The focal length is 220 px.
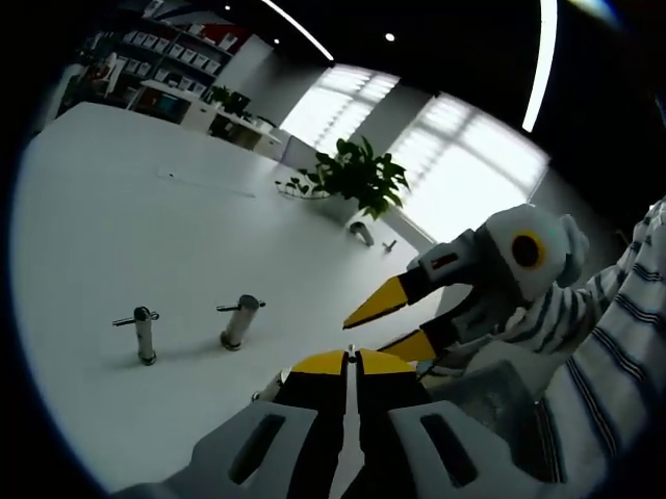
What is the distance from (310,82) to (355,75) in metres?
1.071

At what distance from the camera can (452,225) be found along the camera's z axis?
86.59 inches

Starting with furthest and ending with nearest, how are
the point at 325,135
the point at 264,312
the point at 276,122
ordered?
the point at 276,122, the point at 325,135, the point at 264,312

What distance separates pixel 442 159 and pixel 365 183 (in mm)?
1916

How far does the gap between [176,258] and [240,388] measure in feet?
0.598

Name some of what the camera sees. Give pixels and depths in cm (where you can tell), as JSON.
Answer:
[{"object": "long white table", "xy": [126, 208]}, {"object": "potted plant", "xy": [359, 177], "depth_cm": 84.5}]

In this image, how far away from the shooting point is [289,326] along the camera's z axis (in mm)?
273

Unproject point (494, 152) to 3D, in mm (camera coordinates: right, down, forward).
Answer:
(1695, -1178, 1916)

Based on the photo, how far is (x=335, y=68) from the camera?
3128mm

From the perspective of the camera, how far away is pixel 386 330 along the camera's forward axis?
423 mm

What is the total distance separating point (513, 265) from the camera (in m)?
0.124

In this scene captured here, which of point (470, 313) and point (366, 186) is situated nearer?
point (470, 313)

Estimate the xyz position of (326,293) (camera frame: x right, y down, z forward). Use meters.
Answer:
(-0.039, 0.072, 0.401)

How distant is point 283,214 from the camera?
590 mm

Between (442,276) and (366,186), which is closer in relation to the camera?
(442,276)

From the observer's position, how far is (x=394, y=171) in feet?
2.670

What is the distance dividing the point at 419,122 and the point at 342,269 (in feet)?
8.815

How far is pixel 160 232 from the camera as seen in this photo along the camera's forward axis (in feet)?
0.748
